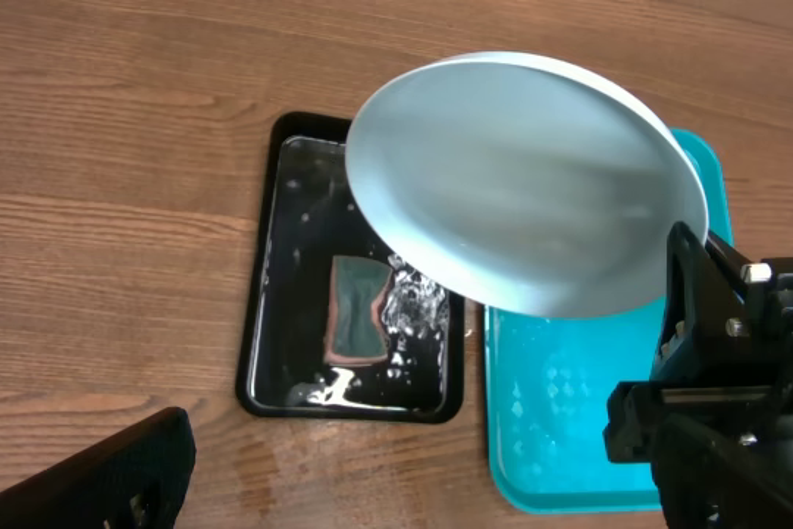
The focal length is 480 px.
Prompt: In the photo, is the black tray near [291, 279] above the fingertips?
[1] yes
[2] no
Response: 1

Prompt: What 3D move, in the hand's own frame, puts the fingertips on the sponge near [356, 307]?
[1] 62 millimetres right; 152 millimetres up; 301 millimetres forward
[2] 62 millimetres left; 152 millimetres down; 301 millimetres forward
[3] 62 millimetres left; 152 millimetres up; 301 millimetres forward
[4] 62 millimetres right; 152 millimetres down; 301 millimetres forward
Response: 2

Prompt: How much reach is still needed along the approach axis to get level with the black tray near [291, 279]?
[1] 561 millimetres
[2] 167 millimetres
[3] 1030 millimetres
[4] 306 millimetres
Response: 4

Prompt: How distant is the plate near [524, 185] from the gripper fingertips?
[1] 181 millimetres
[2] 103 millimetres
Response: 1

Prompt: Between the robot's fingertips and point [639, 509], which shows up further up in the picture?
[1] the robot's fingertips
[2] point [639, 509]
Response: 1

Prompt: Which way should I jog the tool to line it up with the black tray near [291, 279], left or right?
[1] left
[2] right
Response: 1

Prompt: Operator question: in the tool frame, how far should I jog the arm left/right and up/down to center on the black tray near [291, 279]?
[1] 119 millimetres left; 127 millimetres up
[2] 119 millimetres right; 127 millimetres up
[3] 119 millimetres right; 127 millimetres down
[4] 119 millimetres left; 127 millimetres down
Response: 4

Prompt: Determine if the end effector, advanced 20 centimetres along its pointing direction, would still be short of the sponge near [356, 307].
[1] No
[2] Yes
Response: 2

